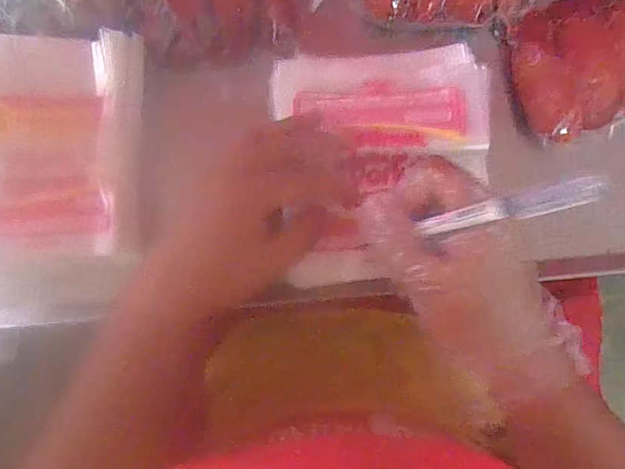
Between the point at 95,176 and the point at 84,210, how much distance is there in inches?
1.13

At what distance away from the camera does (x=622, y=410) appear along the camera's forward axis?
1.066m

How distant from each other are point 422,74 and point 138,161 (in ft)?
0.772

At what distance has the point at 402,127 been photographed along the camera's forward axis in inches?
13.58

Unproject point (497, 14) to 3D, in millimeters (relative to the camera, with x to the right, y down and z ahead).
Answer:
(148, -177, 358)

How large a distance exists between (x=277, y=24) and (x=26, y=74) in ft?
0.670

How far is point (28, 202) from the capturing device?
0.350 m

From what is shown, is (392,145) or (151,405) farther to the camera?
(151,405)

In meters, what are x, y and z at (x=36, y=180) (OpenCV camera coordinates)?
(-0.218, -0.043, 0.349)

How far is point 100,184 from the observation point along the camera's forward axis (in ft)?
1.142

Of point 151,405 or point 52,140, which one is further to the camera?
point 151,405

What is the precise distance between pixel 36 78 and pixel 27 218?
112 mm

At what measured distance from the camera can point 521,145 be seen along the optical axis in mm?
370

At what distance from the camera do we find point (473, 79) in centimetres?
34.5

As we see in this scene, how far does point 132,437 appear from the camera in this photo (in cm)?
38.1

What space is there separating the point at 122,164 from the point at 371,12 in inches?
9.26

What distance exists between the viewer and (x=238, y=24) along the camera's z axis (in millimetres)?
359

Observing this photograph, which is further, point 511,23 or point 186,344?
point 186,344

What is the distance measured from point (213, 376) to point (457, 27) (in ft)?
1.217

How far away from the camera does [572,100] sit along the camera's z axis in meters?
0.337

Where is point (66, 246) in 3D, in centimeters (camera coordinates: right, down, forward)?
(-20.0, 0.9, 36.1)
